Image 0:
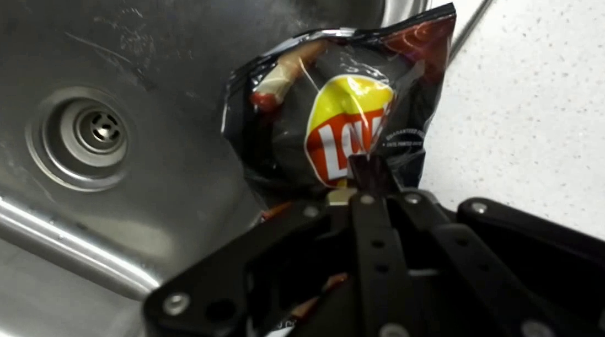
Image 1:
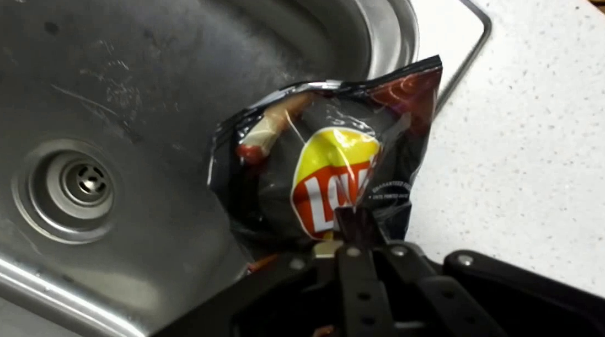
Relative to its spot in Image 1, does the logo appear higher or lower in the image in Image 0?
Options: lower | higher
higher
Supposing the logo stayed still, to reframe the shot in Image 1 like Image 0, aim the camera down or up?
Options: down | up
down
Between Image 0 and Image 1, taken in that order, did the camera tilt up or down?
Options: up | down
up
